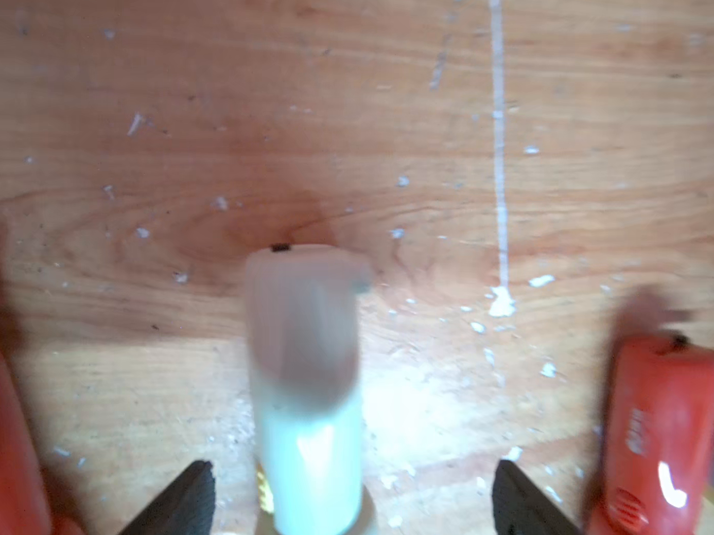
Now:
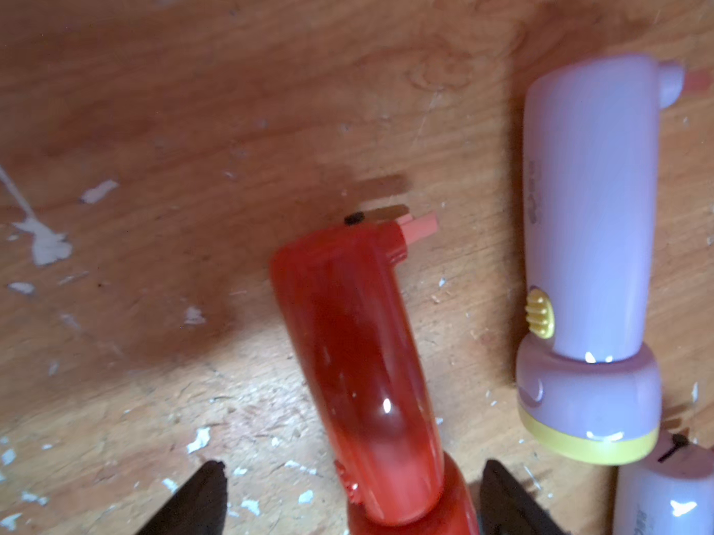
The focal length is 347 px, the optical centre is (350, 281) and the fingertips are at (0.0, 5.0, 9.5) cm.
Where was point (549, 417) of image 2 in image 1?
out of view
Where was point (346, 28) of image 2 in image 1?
[695, 220]
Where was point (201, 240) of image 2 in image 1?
[574, 323]
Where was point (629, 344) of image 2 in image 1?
out of view
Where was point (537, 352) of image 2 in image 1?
out of view
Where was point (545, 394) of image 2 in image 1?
out of view
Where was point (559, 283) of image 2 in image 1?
out of view
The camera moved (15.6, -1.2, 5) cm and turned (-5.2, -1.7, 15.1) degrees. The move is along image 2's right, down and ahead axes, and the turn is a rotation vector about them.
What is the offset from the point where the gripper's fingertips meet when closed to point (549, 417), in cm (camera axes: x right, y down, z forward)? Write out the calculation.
In image 1: out of view, so can't triangulate
Estimated depth: about 12.6 cm
Right of the camera: about 7.2 cm
Down from the camera: about 4.6 cm
Offset = (right, down, depth) - fingertips = (7.2, 4.6, 12.6) - (0.0, 5.0, 9.5) = (7.2, -0.4, 3.1) cm
Would the fingertips close on that exact spot? no
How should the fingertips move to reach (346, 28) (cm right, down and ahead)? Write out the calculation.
In image 1: (695, 220)
Lens distortion: small
Without the rotation = (695, 220) rotated by (5.2, 1.7, -15.1) degrees = (694, 89)
Parallax in x = 694 - 346 = 348 px
Pixels from centre = 694 - 350 = 344 px
Depth = (focal length * move right - pixels from centre * move ahead) / parallax = (347 * 15.6 - 344 * 5) / 348 = (5413.2 - 1720) / 348 = 3693.2 / 348 = 10.6 cm
Right of the camera: about -0.1 cm
Down from the camera: about -7.3 cm
Offset = (right, down, depth) - fingertips = (-0.1, -7.3, 10.6) - (0.0, 5.0, 9.5) = (-0.1, -12.3, 1.1) cm
Would the fingertips close on that exact spot? no
